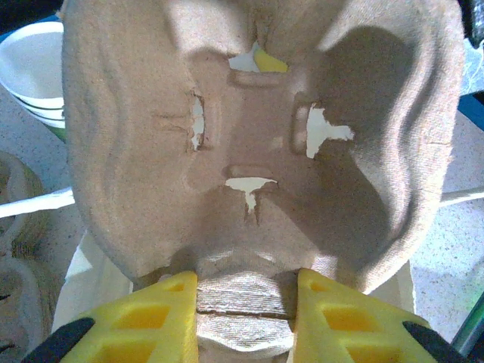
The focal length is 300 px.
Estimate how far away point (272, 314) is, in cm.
8.7
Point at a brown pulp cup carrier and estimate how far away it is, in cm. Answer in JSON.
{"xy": [249, 136], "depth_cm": 12.5}
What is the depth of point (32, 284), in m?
0.247
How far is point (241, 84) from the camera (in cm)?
12.1
